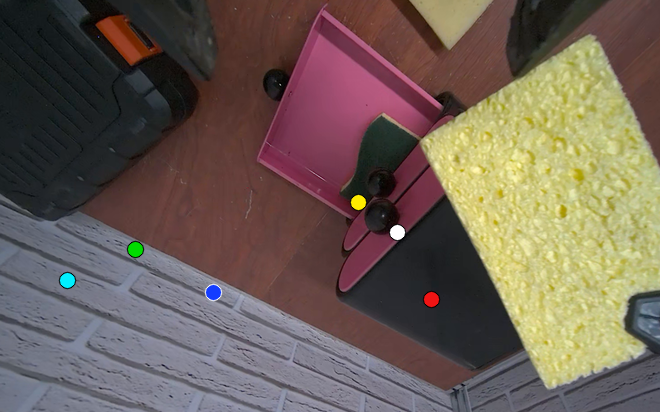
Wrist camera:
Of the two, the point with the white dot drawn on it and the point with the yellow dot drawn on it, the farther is the point with the yellow dot drawn on it.
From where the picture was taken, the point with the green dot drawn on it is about 54.0 cm away.
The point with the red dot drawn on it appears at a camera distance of 26.4 cm.
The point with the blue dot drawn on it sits 55.4 cm from the camera.
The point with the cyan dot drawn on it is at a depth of 46.5 cm.
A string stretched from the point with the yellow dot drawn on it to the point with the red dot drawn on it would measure 17.5 cm.
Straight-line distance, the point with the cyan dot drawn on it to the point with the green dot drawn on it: 9.5 cm.
